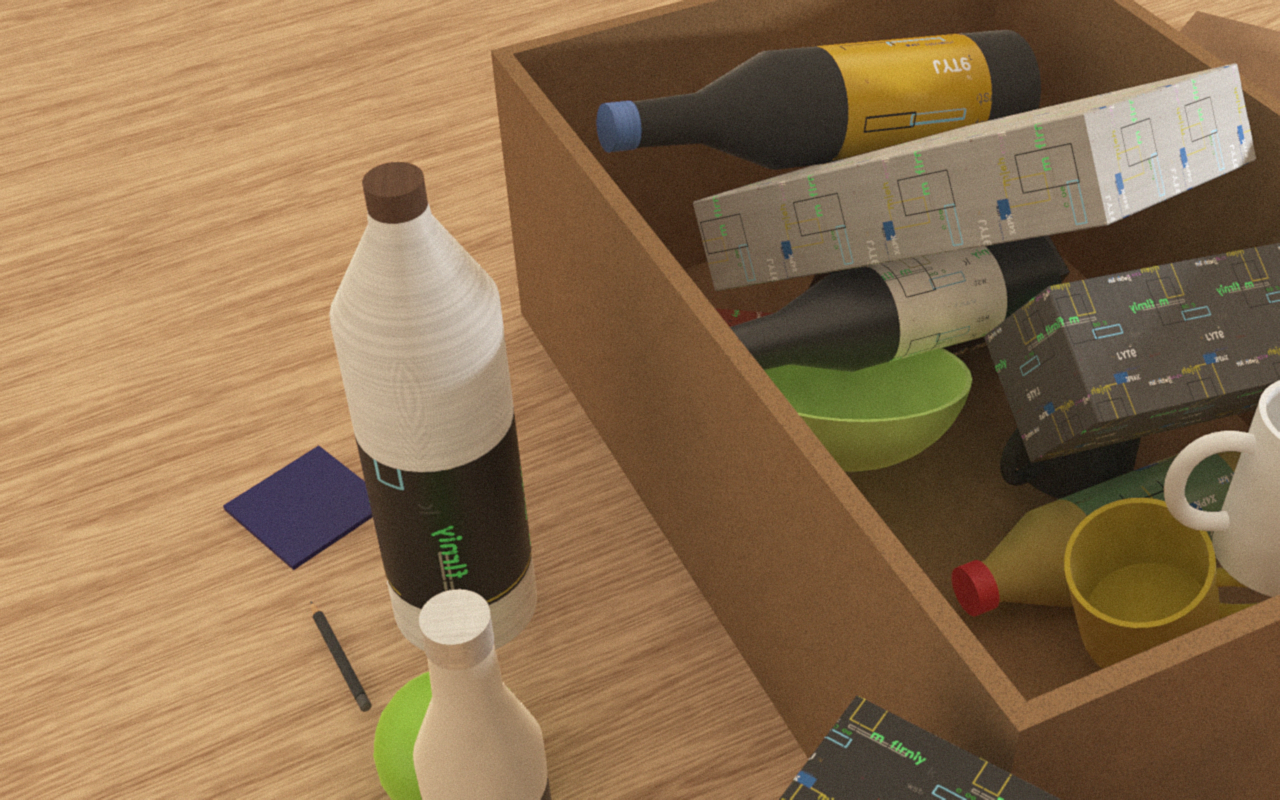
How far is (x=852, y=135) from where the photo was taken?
1.03 metres

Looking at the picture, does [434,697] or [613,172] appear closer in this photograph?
[434,697]

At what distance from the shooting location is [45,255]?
1.27m

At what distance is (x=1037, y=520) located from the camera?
0.94 m

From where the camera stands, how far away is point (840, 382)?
1027 millimetres

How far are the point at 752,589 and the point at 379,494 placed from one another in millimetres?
212

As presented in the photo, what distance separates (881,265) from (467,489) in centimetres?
28.8

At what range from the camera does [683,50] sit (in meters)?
1.10

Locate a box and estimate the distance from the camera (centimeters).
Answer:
[983, 182], 86.0 centimeters

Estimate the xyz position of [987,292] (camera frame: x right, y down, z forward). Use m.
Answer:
(0.209, -0.065, 0.968)

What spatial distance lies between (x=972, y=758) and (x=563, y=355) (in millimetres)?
548

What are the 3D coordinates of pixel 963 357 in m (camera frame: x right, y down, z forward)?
(0.228, -0.030, 1.134)

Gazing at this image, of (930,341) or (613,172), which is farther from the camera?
(613,172)

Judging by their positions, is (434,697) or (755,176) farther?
(755,176)

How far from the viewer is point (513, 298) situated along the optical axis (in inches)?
47.62

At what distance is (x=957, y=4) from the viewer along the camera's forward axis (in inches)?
46.34

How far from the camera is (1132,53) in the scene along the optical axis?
106.3 centimetres

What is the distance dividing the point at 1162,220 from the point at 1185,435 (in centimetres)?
14.7
